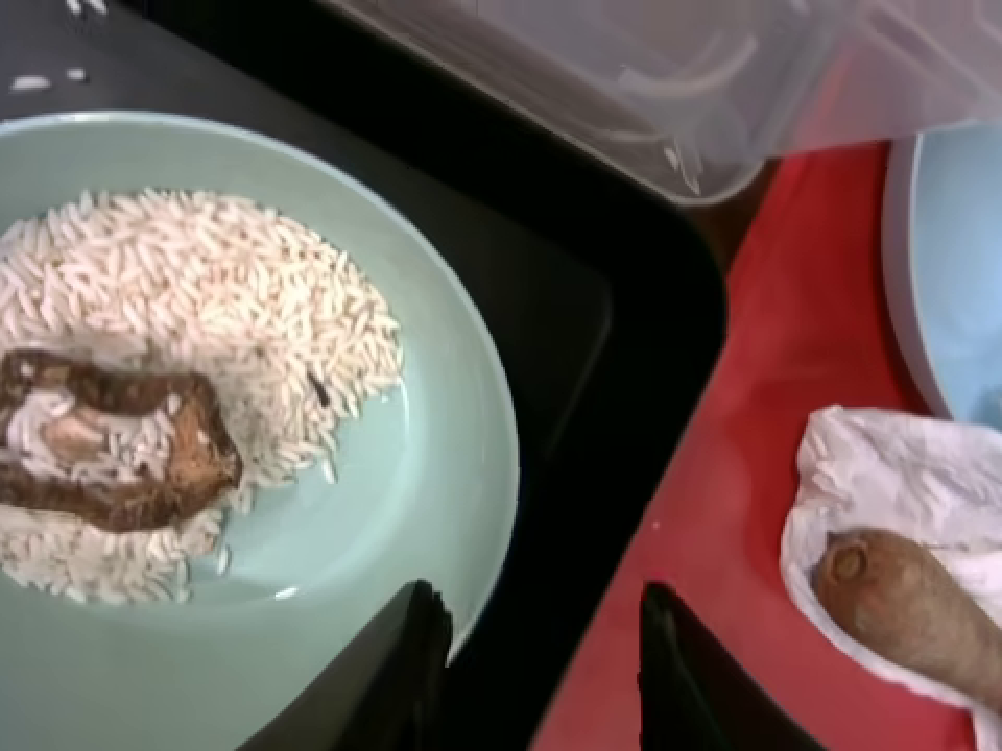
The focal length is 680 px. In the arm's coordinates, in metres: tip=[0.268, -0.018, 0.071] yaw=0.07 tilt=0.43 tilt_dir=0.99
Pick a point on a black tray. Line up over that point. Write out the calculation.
Black tray: at (585, 357)
Spot straight below the gripper: (454, 472)
Offset right in the image ≈ 0.034 m
Offset up in the image ≈ 0.029 m
Image right, in the arm's axes = (cos(yaw), sin(yaw)) = (cos(0.07), sin(0.07)) = (0.998, 0.070)
Image up, in the arm's axes = (-sin(yaw), cos(yaw)) = (-0.070, 0.998)
Move = offset right × image right + offset up × image up = 0.034 × (0.998, 0.070) + 0.029 × (-0.070, 0.998) = (0.032, 0.031) m
Goal = tip + move = (0.268, -0.018) + (0.032, 0.031) = (0.300, 0.013) m
Distance to move = √(0.032² + 0.031²) = 0.045 m
Lined up before moving (within 0.02 m)? 0.045 ≥ 0.02, so no
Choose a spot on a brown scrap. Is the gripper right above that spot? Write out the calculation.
Brown scrap: at (94, 437)
Spot straight below the gripper: (454, 472)
Offset right in the image ≈ -0.068 m
Offset up in the image ≈ 0.020 m
Image right, in the arm's axes = (cos(yaw), sin(yaw)) = (cos(0.07), sin(0.07)) = (0.998, 0.070)
Image up, in the arm's axes = (-sin(yaw), cos(yaw)) = (-0.070, 0.998)
Move = offset right × image right + offset up × image up = -0.068 × (0.998, 0.070) + 0.020 × (-0.070, 0.998) = (-0.069, 0.015) m
Goal = tip + move = (0.268, -0.018) + (-0.069, 0.015) = (0.199, -0.003) m
Distance to move = √((-0.069)² + 0.015²) = 0.071 m
Lined up (within 0.02 m)? 0.071 ≥ 0.02, so no
